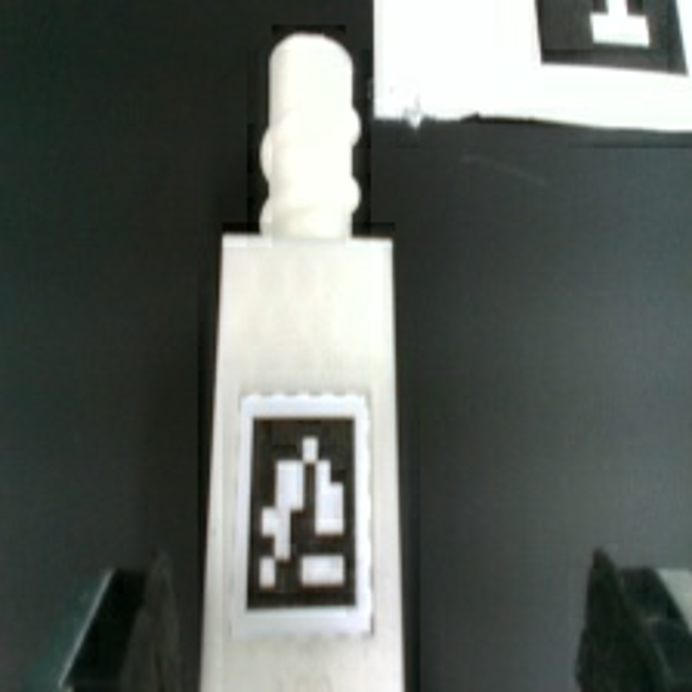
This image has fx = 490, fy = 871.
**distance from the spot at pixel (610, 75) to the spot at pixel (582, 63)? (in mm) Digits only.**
9

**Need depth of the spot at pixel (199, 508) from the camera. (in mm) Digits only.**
123

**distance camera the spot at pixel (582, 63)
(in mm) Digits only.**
153

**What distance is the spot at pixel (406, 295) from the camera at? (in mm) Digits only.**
137

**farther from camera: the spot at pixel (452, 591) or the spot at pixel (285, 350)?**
spot at pixel (452, 591)

